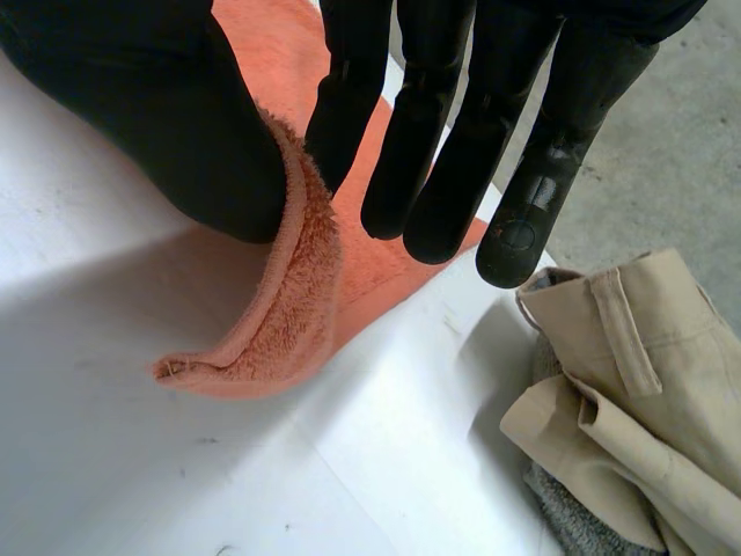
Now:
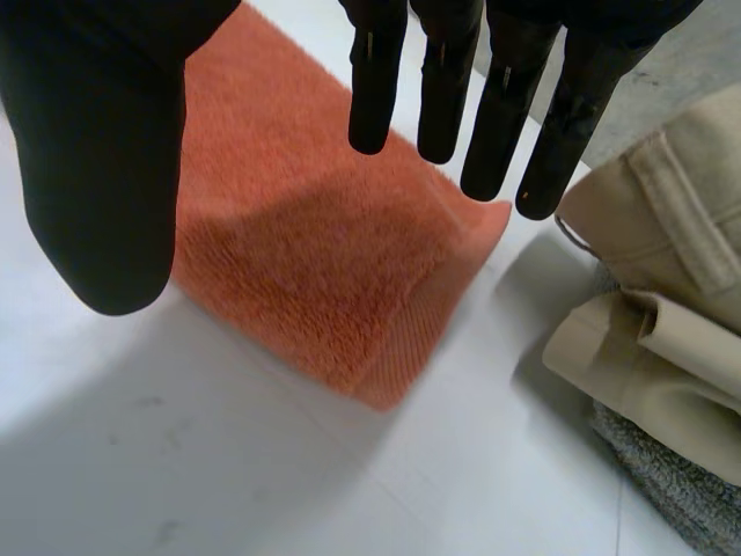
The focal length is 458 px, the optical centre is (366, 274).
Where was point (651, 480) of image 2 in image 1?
[566, 529]
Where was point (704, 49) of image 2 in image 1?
[639, 160]
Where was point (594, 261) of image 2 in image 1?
[535, 332]
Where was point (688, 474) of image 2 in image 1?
[595, 528]
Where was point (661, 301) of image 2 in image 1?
[600, 399]
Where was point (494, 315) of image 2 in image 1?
[458, 376]
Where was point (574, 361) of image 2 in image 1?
[526, 431]
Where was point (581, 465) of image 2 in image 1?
[515, 513]
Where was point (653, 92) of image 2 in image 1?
[596, 184]
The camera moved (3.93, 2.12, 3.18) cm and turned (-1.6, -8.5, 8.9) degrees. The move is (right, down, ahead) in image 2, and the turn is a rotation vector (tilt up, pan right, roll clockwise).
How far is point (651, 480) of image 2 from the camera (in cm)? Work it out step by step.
Match in image 1: (566, 529)
Lens distortion: small
Corrected for the turn = (566, 529) rotated by (1.6, 8.5, -8.9) degrees = (690, 492)
Shift in x = 690 - 651 = 39 px
Pixels from centre = 690 - 366 = 324 px
Depth = (focal length * move right - pixels from centre * move ahead) / shift = (458 * 3.93 - 324 * 3.18) / 39 = (1799.94 - 1030.32) / 39 = 769.62 / 39 = 19.7 cm
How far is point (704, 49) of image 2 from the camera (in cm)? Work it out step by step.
Match in image 1: (639, 160)
Lens distortion: small
Corrected for the turn = (639, 160) rotated by (1.6, 8.5, -8.9) degrees = (718, 82)
Shift in y = 82 - 49 = 33 px
Pixels from centre = 82 - 274 = -192 px
Depth = (focal length * move down - pixels from centre * move ahead) / shift = (458 * 2.12 - (-192) * 3.18) / 33 = (970.96 - (-610.56)) / 33 = 1581.52 / 33 = 47.9 cm
